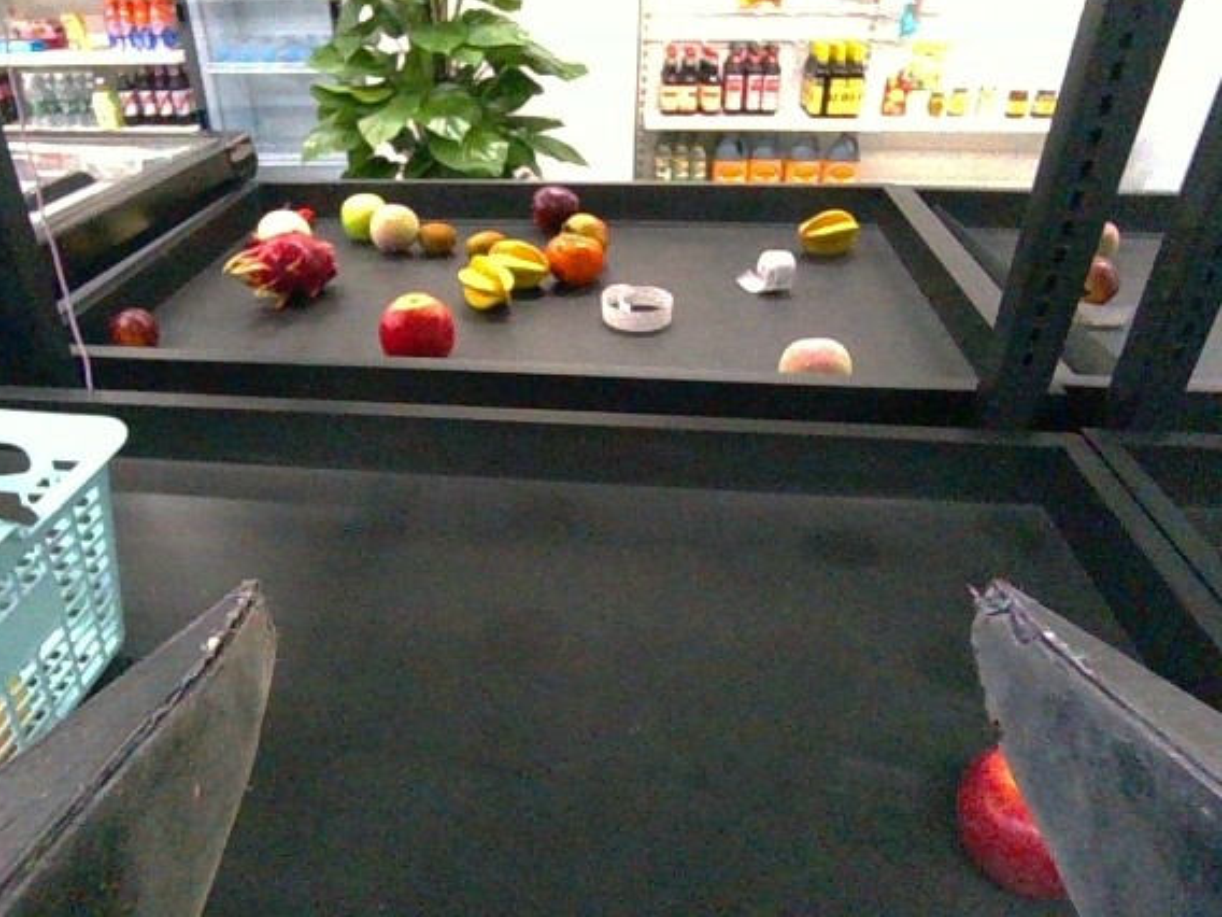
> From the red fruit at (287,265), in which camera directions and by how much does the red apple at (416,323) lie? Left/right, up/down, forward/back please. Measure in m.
0.21 right, 0.10 down, 0.16 back
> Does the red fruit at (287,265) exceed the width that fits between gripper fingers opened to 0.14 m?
No
